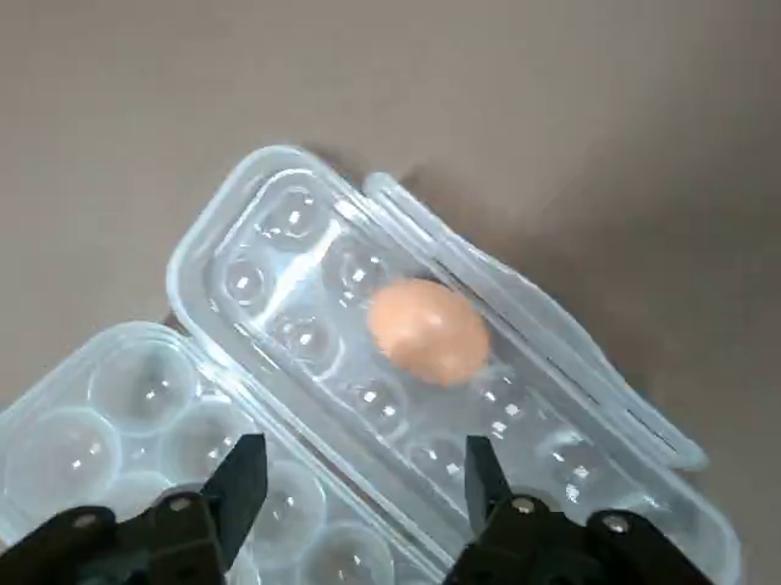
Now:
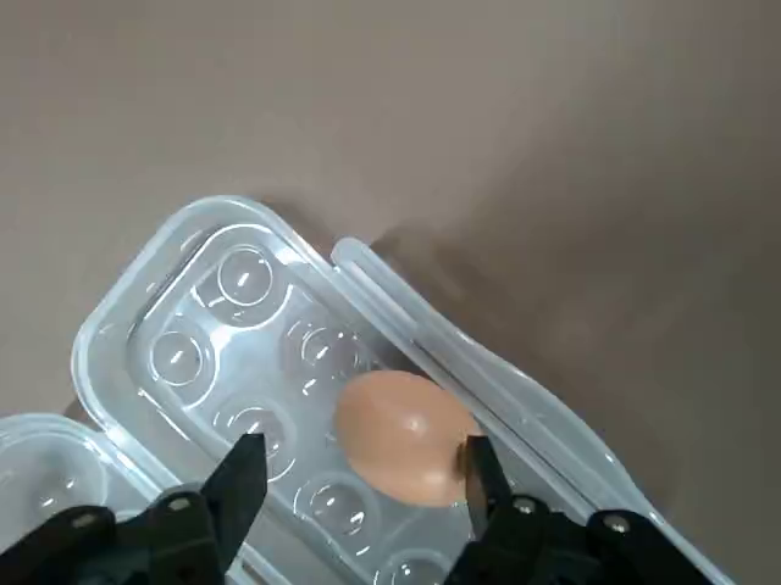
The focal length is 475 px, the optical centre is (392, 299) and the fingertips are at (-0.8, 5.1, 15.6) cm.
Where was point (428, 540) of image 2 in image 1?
[449, 424]
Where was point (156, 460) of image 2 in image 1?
[235, 363]
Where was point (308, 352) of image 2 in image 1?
[347, 273]
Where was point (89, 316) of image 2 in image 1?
[176, 247]
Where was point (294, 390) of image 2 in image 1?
[337, 304]
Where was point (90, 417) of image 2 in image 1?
[182, 329]
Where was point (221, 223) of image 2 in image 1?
[276, 169]
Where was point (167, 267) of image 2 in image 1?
[235, 206]
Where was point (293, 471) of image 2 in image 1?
[337, 370]
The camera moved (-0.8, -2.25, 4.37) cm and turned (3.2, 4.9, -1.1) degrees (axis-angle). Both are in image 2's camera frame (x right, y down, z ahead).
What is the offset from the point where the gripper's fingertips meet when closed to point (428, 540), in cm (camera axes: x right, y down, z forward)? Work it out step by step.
Match in image 1: (449, 424)
Lens distortion: small
With the camera's turn undone = (449, 424) rotated by (-3.2, -4.9, 1.1) degrees = (406, 453)
Disparity in y = 453 - 540 = -87 px
Pixels from centre = 453 - 299 = 154 px
Depth = (focal length · move down - pixels from centre · move ahead) / disparity = (475 · (-2.25) - 154 · 4.37) / (-87) = (-1068.75 - 672.98) / (-87) = -1741.73 / (-87) = 20.0 cm
Right of the camera ≈ 1.5 cm
Down from the camera ≈ 10.3 cm
Offset = (right, down, depth) - fingertips = (1.5, 10.3, 20.0) - (-0.8, 5.1, 15.6) = (2.3, 5.2, 4.4) cm
Would the fingertips close on that exact spot? no
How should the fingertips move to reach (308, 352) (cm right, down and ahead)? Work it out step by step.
Match in image 1: (347, 273)
Lens distortion: small
With the camera's turn undone = (347, 273) rotated by (-3.2, -4.9, 1.1) degrees = (306, 298)
Disparity in y = 298 - 352 = -54 px
Pixels from centre = 298 - 299 = -1 px
Depth = (focal length · move down - pixels from centre · move ahead) / disparity = (475 · (-2.25) - (-1) · 4.37) / (-54) = (-1068.75 - (-4.37)) / (-54) = -1064.38 / (-54) = 19.7 cm
Right of the camera = (x - centre x) · depth / focal length = (308 - 392) · 19.7 / 475 = -3.5 cm
Down from the camera = (y - centre y) · depth / focal length = (352 - 299) · 19.7 / 475 = 2.2 cm
Offset = (right, down, depth) - fingertips = (-3.5, 2.2, 19.7) - (-0.8, 5.1, 15.6) = (-2.7, -2.9, 4.1) cm
Would the fingertips close on that exact spot? no
